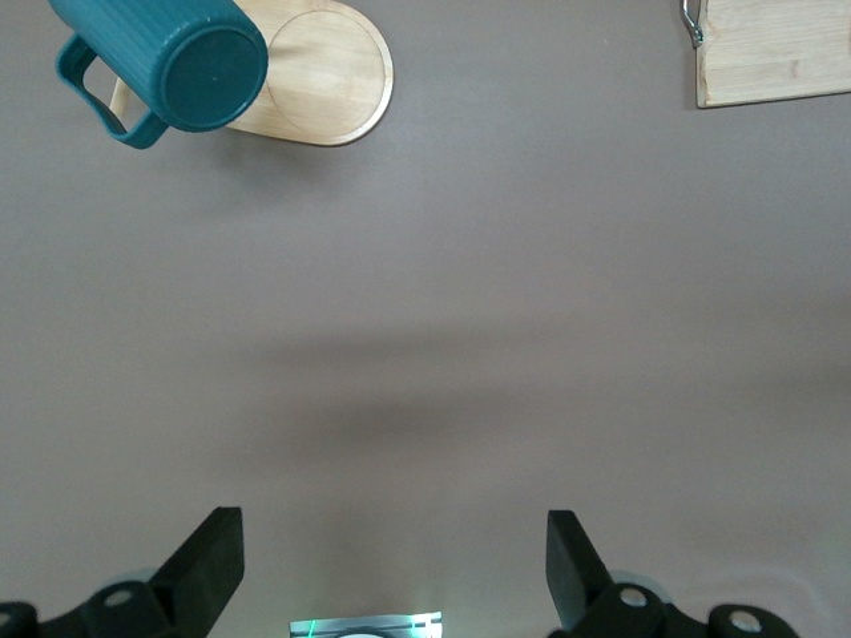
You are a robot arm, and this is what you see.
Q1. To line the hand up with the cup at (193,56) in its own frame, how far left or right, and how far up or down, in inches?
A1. 4.5 inches to the left, 7.6 inches up

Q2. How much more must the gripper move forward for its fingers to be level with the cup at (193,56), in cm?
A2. 12.1 centimeters

